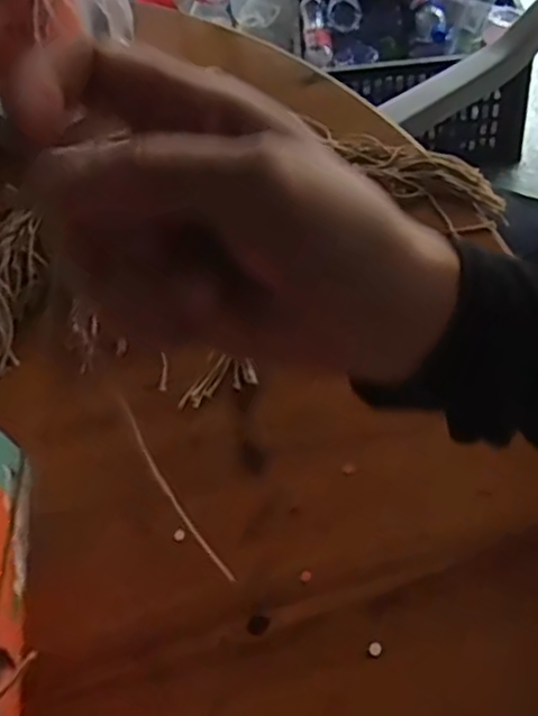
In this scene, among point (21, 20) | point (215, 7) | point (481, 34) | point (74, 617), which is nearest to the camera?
point (74, 617)

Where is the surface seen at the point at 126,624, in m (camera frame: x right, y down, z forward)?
(-0.067, 0.126, 0.372)

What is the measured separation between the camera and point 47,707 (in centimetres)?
35.5

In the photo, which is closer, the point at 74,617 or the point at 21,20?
the point at 74,617

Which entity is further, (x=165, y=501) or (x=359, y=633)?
(x=165, y=501)

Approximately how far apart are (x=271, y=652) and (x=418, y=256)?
0.23m

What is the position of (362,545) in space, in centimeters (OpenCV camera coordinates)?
(4.8, 9.3, 37.1)

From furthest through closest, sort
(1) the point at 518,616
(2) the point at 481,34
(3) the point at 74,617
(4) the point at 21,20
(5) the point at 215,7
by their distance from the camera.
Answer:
1. (5) the point at 215,7
2. (2) the point at 481,34
3. (4) the point at 21,20
4. (3) the point at 74,617
5. (1) the point at 518,616

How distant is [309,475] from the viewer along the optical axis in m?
0.39

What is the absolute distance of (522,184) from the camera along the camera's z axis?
152.7 cm

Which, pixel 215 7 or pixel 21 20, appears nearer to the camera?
pixel 21 20

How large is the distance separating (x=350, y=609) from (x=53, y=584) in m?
0.15

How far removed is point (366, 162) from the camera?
20.40 inches

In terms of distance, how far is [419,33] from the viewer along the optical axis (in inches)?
56.24

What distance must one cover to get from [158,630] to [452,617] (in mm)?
139

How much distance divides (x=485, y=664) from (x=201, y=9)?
1.54m

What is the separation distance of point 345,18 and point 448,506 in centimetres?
134.8

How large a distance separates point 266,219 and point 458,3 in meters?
1.54

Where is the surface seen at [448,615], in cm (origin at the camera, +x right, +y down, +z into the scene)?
(8.5, 12.0, 34.7)

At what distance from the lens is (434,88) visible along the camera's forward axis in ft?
2.68

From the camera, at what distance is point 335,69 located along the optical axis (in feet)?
4.67

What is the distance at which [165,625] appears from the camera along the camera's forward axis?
368 mm

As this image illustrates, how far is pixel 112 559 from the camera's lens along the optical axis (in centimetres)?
38.8
